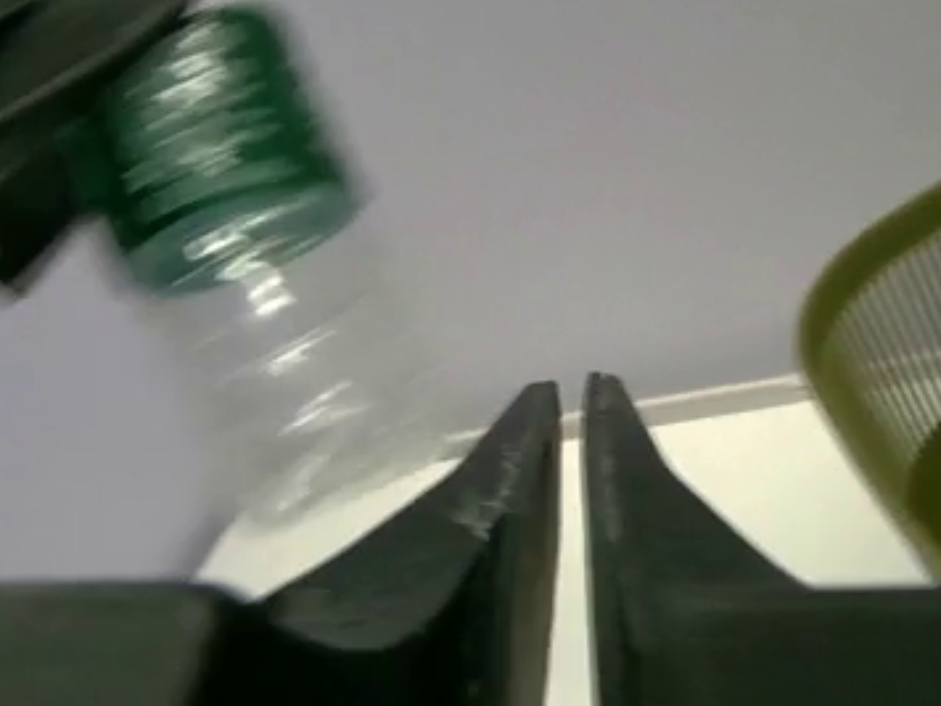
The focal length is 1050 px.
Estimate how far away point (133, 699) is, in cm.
3.2
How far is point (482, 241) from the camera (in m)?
0.88
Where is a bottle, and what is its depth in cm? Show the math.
Pixel: (225, 196)
Edges: (75, 168), (296, 72)
Span in pixels = sqrt((296 - 75)^2 + (168 - 72)^2) = 241 px
Actual span ≈ 5.5 cm
Distance = focal length * actual span / span in pixels = 1050 * 5.5 / 241 = 24.0 cm
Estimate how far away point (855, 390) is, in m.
0.39
